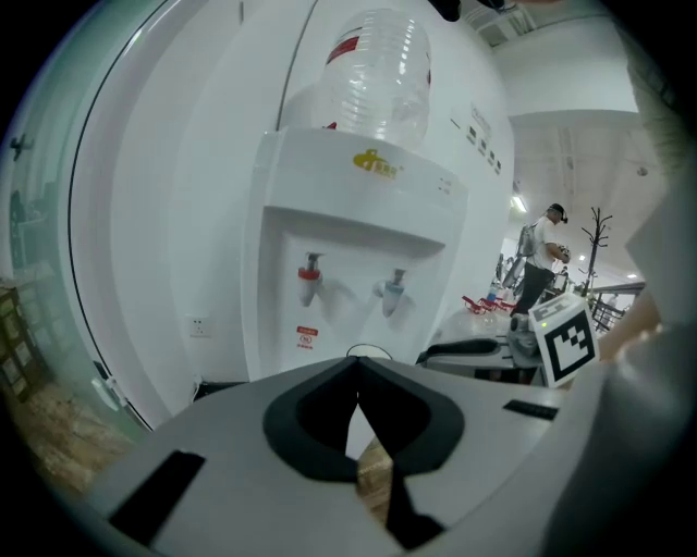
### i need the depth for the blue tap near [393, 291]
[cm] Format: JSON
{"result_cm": 20.3}

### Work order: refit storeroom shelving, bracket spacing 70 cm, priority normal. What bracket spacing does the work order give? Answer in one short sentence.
The bracket spacing is 70 cm.

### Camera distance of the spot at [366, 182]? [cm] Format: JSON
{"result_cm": 17.5}

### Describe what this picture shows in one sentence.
A fisheye view past a gripper shows a white water dispenser against a white wall, with a person wearing a cap and a backpack standing in the background.

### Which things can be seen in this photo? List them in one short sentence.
There is a water dispenser with a large clear bottle, two taps, a wall socket, a gripper, a black-and-white marker, a coat stand and a person in a cap.

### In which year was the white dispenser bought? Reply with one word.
Unknown

